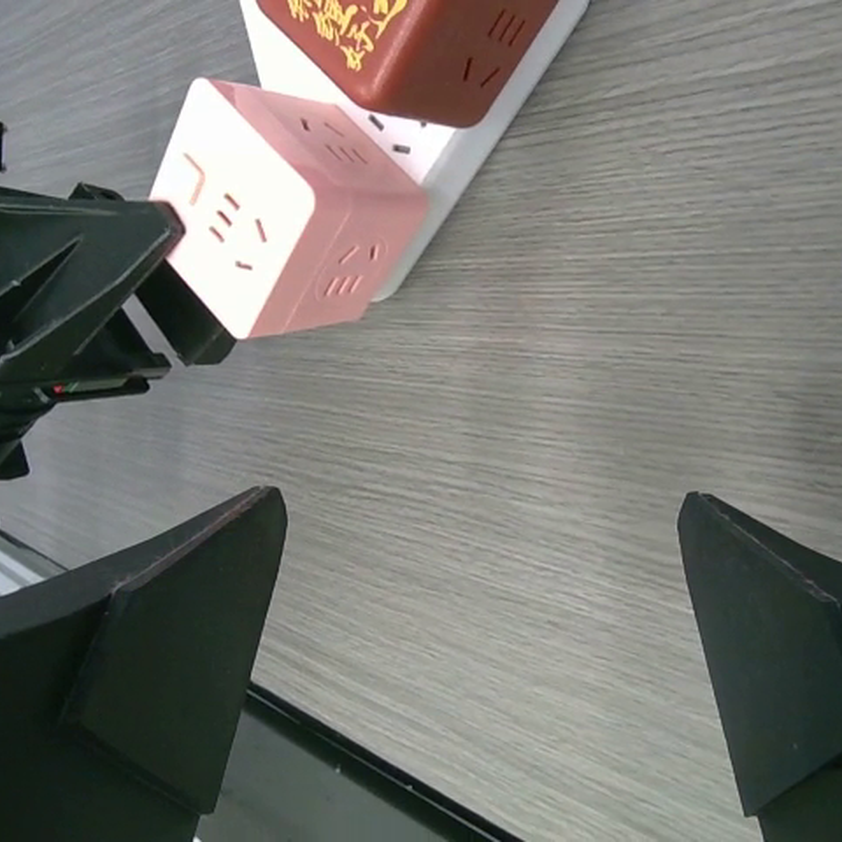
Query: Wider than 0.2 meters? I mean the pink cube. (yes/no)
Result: No.
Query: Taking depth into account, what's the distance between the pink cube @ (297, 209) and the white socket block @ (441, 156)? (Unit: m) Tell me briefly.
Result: Roughly 0.065 meters in a straight line.
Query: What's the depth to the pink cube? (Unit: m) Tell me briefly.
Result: About 0.195 meters from the camera.
